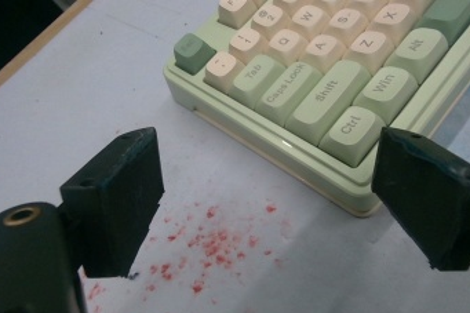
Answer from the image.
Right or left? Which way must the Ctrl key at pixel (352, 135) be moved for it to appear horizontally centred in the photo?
left
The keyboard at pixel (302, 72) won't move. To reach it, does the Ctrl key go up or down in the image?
up
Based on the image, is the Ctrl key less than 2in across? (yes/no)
yes
